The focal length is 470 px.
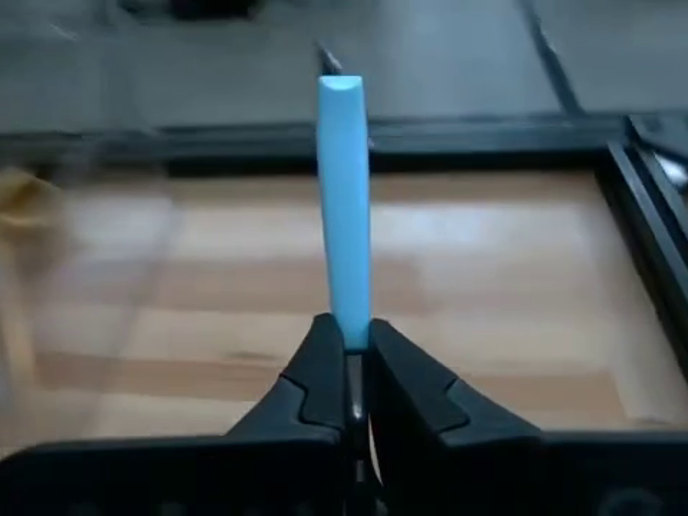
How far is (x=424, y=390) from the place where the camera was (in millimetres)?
71

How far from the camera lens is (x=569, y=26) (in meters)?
2.139

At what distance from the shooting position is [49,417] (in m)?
0.189

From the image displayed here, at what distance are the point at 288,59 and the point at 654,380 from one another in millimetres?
2190

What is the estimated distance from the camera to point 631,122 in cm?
27.2

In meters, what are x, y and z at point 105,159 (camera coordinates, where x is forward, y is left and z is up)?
(0.277, 0.147, 0.061)

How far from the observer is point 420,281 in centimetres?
22.7

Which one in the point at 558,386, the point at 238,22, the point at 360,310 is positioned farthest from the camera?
the point at 238,22

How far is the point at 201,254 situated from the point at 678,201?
0.241m

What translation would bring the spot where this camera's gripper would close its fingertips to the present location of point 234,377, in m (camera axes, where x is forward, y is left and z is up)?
(0.090, 0.053, -0.034)

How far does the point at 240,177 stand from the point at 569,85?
75.14 inches

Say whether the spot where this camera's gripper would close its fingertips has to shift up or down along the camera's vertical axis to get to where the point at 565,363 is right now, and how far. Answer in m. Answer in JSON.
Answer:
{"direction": "down", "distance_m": 0.025}

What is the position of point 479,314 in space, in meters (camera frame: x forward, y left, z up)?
(0.213, -0.061, -0.026)

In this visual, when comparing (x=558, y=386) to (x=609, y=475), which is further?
(x=558, y=386)

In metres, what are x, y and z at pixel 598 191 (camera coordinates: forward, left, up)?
(0.261, -0.140, 0.037)

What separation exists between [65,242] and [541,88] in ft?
6.350

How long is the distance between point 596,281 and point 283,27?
8.073ft

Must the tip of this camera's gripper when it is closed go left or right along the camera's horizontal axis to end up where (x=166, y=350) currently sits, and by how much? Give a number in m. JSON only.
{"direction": "left", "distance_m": 0.087}

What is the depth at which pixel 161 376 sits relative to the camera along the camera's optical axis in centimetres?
20.1

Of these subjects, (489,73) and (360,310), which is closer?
(360,310)

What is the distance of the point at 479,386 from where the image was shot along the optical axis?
192 mm

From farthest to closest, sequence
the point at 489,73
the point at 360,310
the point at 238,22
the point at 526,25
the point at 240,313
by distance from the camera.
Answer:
the point at 238,22, the point at 526,25, the point at 489,73, the point at 240,313, the point at 360,310

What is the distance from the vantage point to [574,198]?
258 mm

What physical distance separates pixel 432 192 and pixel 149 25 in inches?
109.51

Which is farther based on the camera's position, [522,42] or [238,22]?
[238,22]

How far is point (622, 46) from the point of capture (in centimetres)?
199.2

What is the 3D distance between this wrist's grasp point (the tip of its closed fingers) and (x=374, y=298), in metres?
0.113
